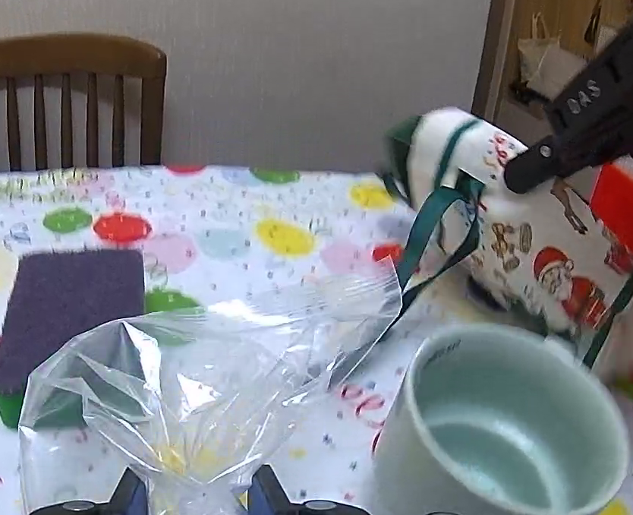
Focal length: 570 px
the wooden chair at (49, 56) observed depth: 915 mm
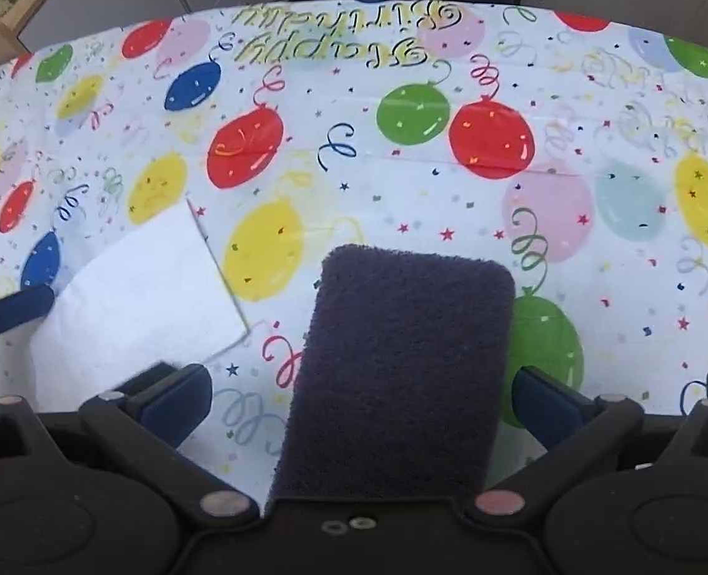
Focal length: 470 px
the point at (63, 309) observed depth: 221 mm
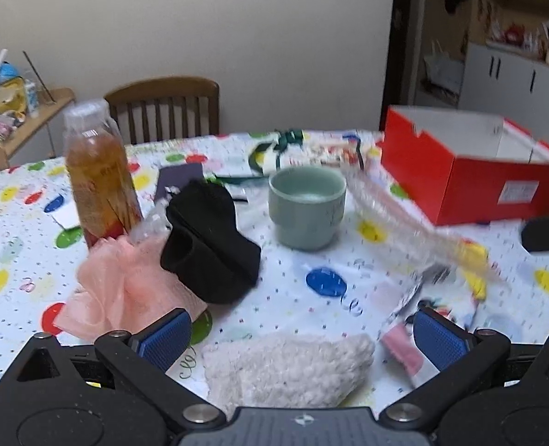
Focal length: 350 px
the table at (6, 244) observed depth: 407 mm
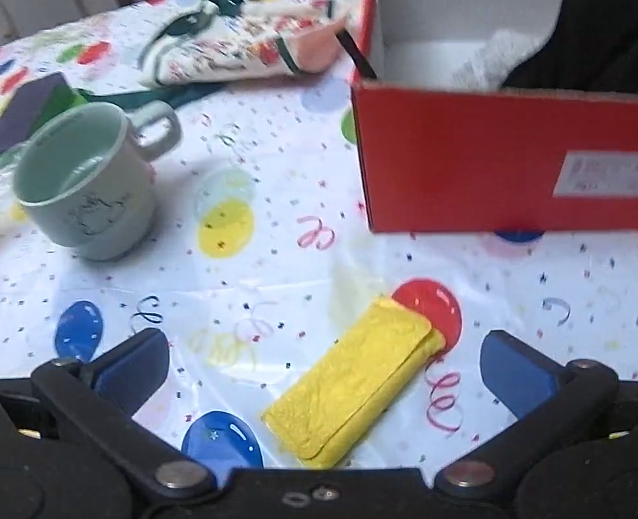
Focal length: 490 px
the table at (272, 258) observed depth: 288 mm
